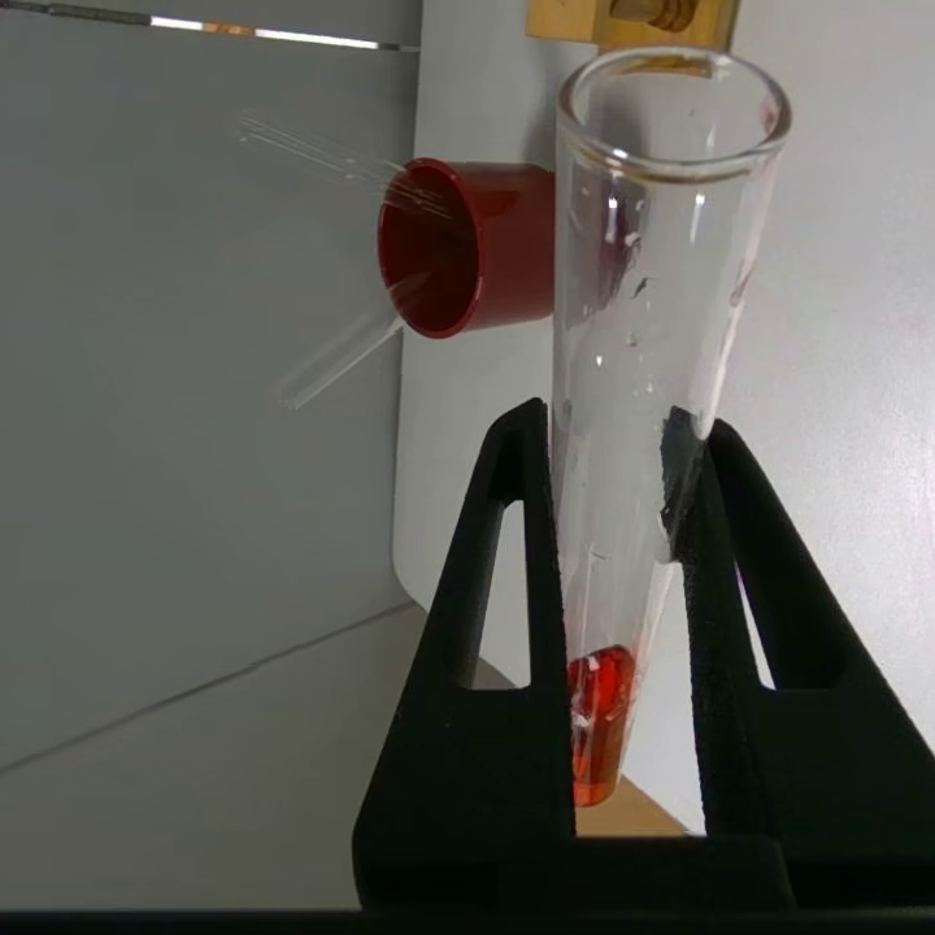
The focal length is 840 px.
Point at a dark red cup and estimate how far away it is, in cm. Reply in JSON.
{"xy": [448, 268], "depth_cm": 42.7}
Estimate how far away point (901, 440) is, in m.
0.339
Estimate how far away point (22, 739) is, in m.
0.505
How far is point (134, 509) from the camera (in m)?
0.500
